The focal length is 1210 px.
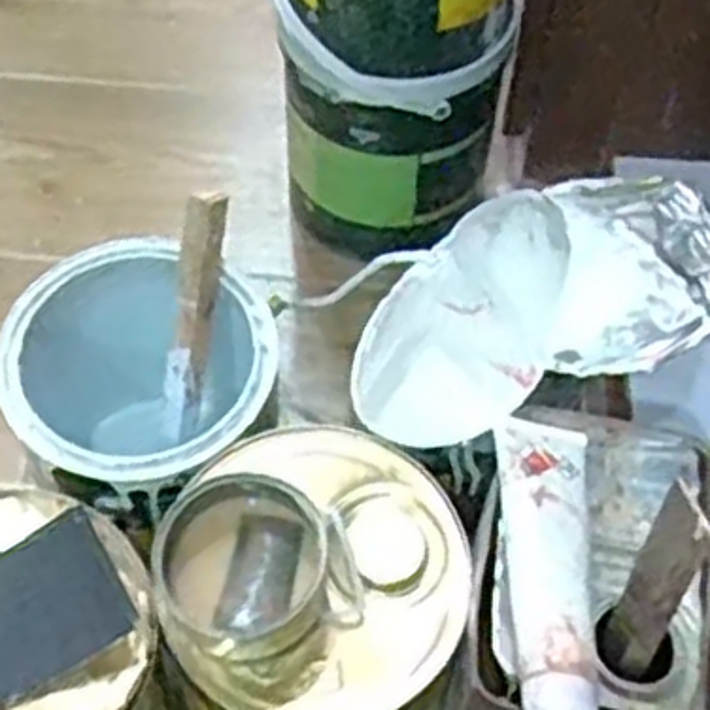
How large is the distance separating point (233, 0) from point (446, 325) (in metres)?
0.488

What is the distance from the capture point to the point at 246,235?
100.3 cm

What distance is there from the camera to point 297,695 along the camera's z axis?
617 millimetres

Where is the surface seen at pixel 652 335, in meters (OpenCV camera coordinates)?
(0.169, -0.012, 0.697)

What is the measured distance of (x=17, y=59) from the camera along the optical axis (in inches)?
43.28

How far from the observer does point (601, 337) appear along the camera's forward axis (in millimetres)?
721

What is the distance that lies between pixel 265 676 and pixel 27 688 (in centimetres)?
11.6

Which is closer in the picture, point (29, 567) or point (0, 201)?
point (29, 567)

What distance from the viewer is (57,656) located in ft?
1.982

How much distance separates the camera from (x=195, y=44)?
109.5 cm

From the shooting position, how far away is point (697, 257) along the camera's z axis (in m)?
0.700

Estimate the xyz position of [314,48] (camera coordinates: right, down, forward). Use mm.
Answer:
(-27, -207, 797)

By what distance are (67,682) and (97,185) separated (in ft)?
1.732

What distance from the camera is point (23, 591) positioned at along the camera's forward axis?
0.616m

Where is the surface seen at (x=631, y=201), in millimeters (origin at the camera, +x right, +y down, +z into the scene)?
(167, -93, 729)

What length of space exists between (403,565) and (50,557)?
0.183m

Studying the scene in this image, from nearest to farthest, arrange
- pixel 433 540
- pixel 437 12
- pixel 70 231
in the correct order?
1. pixel 433 540
2. pixel 437 12
3. pixel 70 231

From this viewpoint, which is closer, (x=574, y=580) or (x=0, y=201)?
(x=574, y=580)

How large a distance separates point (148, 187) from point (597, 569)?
56.2cm

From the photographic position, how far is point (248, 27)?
42.79 inches

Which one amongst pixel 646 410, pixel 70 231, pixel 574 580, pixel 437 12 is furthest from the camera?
pixel 70 231

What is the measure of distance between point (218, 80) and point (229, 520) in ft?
1.792

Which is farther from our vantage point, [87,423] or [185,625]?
[87,423]
